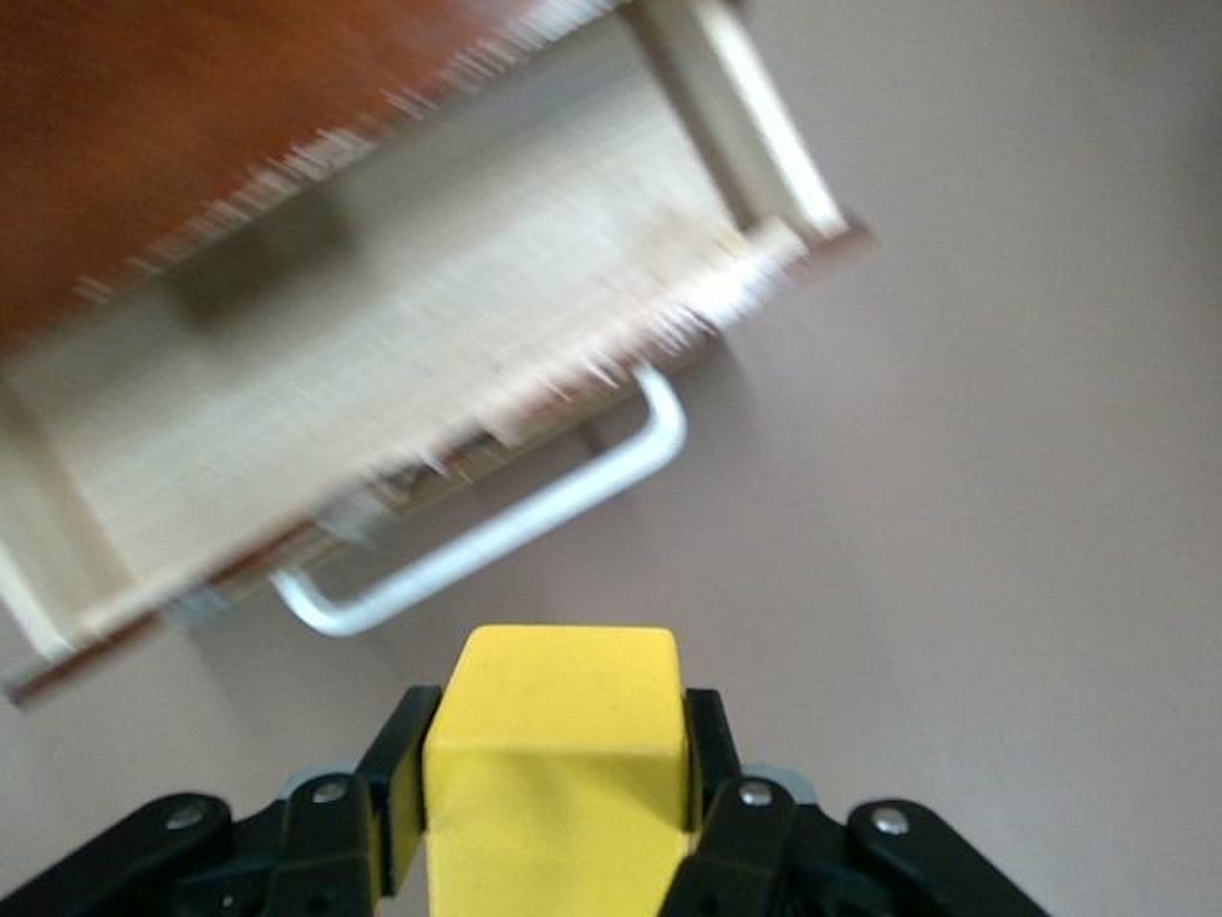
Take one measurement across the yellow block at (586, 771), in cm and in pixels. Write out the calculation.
Real size ≈ 4.7 cm
Endpoints: (424, 771), (686, 771)
Size in pixels = 686 - 424 = 262 px
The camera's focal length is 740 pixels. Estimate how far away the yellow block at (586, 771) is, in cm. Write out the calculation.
Distance = focal length · real size / size in pixels = 740 · 4.7 / 262 = 13.3 cm
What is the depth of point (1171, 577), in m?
0.441
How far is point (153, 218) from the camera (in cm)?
21.2
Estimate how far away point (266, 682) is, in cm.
43.4
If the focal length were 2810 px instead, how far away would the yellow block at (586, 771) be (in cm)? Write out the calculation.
Distance = focal length · real size / size in pixels = 2810 · 4.7 / 262 = 50.4 cm
